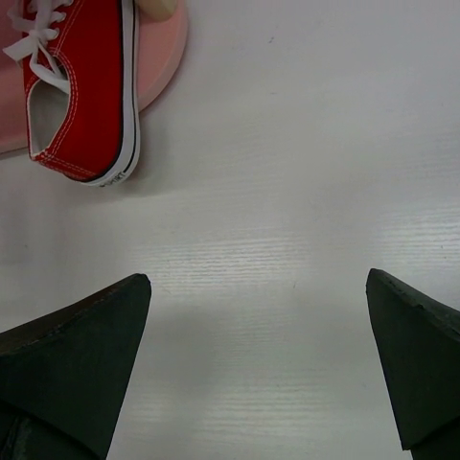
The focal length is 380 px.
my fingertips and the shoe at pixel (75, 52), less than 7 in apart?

no

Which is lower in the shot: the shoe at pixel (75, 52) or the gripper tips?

the gripper tips

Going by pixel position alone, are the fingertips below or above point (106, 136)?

below

